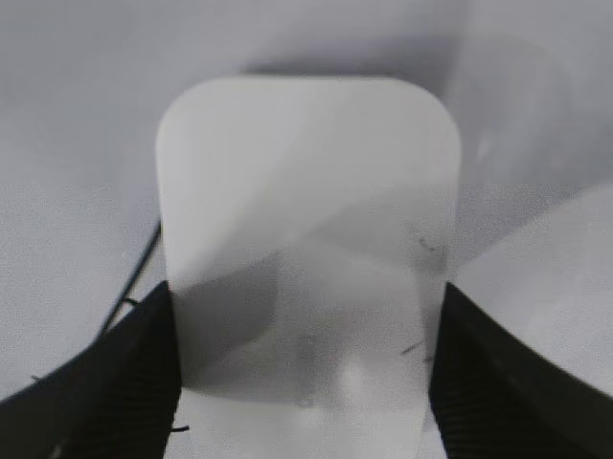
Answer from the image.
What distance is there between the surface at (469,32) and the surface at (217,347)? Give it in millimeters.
roughly 92mm
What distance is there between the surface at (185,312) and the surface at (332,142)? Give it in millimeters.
roughly 50mm
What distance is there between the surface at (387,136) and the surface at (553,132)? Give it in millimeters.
roughly 52mm
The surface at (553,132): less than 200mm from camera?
Yes
